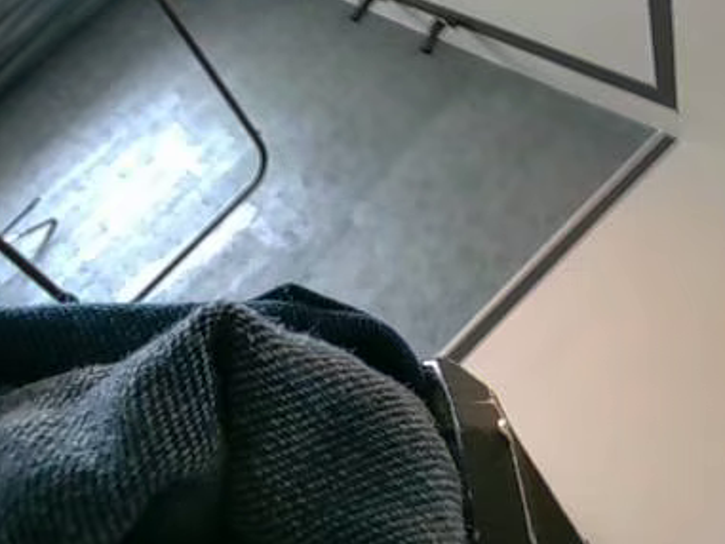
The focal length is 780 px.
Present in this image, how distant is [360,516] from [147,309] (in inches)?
1.48

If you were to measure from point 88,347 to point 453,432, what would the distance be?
0.129 feet

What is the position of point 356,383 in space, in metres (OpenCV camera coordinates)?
(-0.001, 0.010, 0.067)

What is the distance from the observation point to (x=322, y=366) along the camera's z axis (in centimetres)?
6.6

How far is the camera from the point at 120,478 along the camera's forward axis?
0.058 m

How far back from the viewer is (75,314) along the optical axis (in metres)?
0.083

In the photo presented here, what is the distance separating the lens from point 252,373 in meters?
0.064

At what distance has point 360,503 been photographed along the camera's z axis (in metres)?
0.062

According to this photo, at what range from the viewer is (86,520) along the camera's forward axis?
2.25 inches

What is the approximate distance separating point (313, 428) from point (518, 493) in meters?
0.022

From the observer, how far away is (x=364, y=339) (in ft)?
0.283

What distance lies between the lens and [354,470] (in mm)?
64

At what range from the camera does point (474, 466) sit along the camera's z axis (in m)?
0.074

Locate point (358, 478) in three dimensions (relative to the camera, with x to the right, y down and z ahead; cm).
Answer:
(0.0, 1.7, 6.3)

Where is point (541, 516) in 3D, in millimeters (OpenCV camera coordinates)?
(16, 22, 70)
